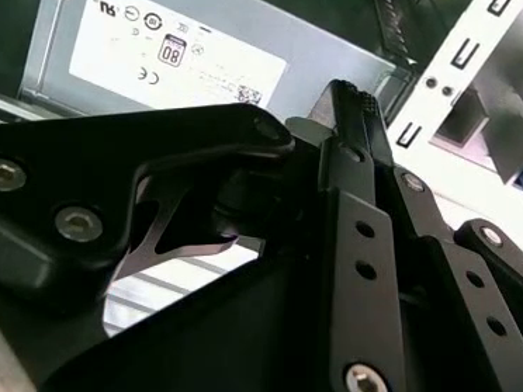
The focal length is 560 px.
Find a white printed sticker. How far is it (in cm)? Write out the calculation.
Pixel: (142, 51)
Opposite edges: (81, 24), (265, 105)
Apparent size = sqrt((265 - 81)^2 + (105 - 24)^2) = 201 px
Real size: about 7.6 cm
Distance from the camera = focal length * real size / apparent size = 560 * 7.6 / 201 = 21.2 cm
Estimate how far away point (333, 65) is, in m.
0.215
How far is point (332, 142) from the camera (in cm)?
12.5
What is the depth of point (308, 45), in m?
0.211
